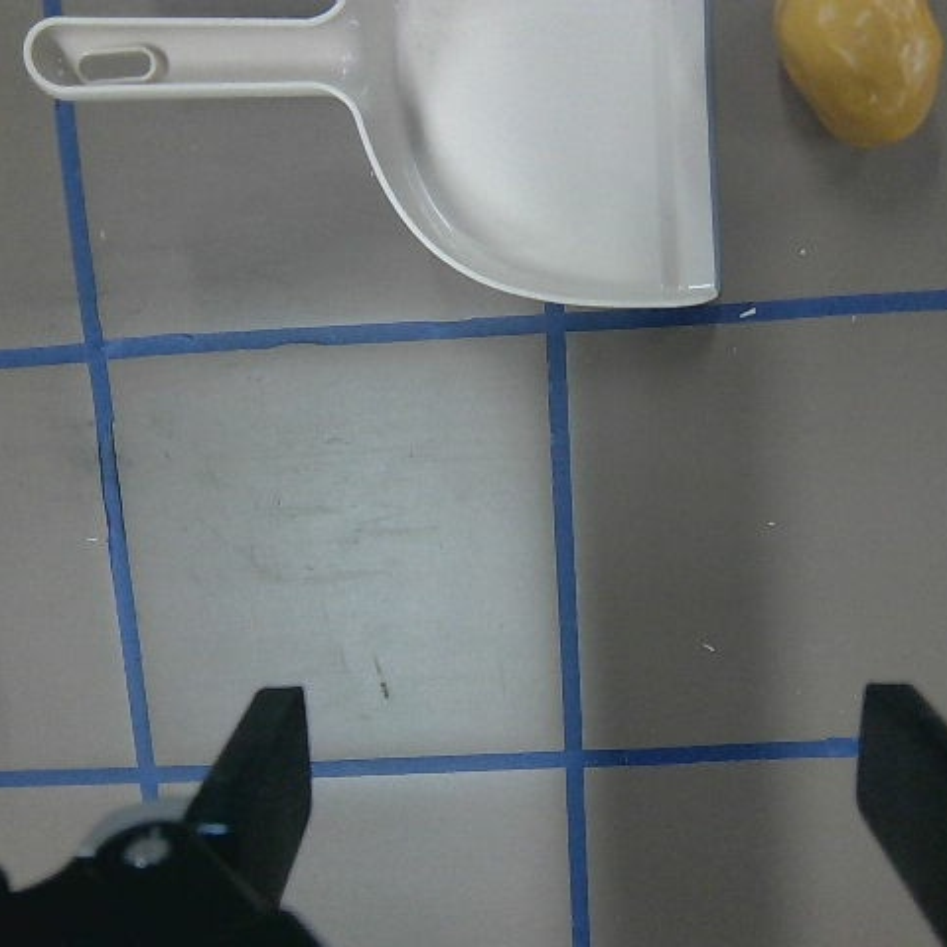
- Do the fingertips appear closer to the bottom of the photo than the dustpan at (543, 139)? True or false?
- true
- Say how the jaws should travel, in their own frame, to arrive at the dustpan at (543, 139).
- 7 mm left; 138 mm up; 330 mm forward
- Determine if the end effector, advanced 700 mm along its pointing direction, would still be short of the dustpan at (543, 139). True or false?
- false
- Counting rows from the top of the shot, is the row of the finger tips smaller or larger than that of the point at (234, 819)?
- smaller
